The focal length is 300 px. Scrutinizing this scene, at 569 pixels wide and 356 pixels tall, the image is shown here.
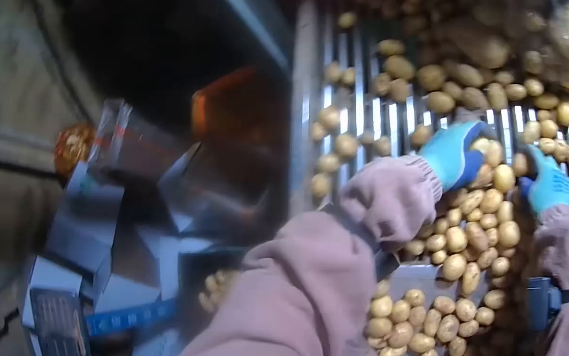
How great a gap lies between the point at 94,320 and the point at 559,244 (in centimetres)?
103.8

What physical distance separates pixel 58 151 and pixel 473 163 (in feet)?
5.509

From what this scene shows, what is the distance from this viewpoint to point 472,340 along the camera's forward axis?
0.375 metres

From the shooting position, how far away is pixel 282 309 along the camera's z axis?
9.66 inches

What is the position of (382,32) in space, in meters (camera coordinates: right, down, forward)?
(0.191, -0.297, 0.522)

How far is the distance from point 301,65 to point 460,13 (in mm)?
313

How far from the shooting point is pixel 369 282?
0.281 metres

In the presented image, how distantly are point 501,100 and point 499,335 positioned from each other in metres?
0.422

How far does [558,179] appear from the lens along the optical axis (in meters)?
0.290

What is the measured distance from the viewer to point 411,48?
0.479 m

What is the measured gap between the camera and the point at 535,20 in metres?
0.277

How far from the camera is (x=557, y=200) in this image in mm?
279

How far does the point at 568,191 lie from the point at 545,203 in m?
0.064

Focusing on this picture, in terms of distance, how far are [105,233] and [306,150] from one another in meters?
1.020

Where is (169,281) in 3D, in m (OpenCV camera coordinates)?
(-0.532, 0.457, 1.210)

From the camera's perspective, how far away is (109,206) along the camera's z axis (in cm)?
113.8

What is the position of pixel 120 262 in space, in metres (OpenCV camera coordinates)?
(-0.755, 0.372, 1.148)

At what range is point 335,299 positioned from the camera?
0.261 meters
